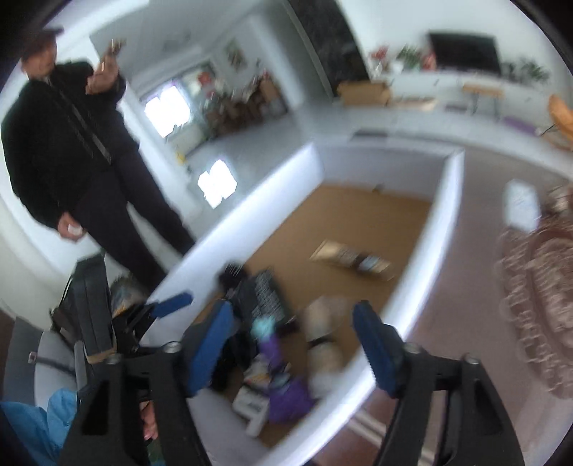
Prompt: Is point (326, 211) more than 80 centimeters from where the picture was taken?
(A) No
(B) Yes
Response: A

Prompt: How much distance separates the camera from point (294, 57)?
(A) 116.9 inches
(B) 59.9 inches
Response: A

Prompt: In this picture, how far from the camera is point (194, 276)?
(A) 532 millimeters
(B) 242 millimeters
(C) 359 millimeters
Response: C

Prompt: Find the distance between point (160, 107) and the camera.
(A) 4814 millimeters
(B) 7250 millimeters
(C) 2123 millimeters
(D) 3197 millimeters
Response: D

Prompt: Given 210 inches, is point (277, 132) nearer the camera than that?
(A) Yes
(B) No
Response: A

